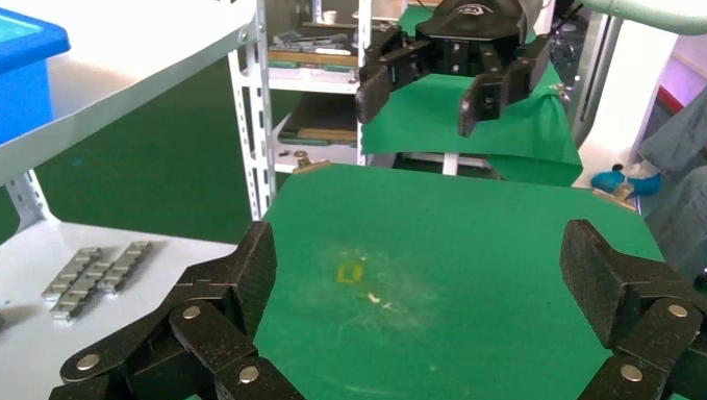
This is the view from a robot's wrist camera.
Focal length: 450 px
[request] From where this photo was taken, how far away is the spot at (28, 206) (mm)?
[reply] 931 millimeters
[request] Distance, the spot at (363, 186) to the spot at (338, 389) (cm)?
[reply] 44.9 centimeters
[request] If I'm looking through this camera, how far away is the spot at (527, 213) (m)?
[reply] 0.836 meters
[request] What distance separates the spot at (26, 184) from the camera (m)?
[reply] 0.910 meters
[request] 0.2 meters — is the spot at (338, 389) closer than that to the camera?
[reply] No
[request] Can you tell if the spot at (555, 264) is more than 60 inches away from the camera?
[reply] No
